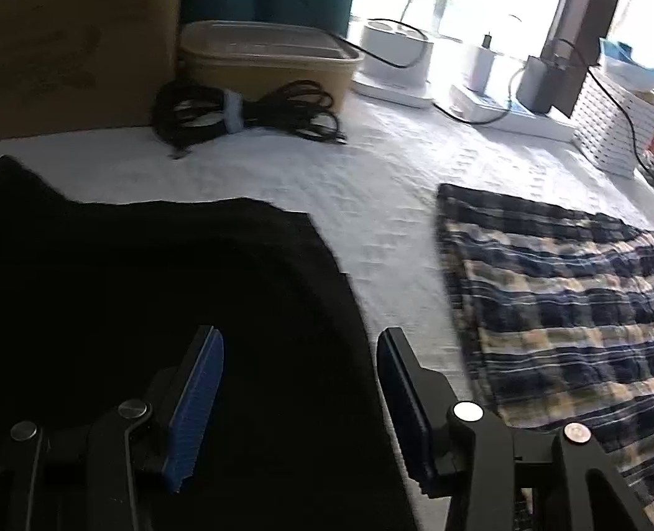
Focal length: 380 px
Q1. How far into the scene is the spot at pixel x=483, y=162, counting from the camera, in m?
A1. 0.336 m

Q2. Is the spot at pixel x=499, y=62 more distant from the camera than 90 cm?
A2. no

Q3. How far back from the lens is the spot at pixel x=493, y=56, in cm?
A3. 37.7 cm

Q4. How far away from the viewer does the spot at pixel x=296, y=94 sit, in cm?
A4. 29.0 cm

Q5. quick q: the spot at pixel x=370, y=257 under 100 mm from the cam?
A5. no

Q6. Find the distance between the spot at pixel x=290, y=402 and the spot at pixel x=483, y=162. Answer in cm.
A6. 29.5 cm

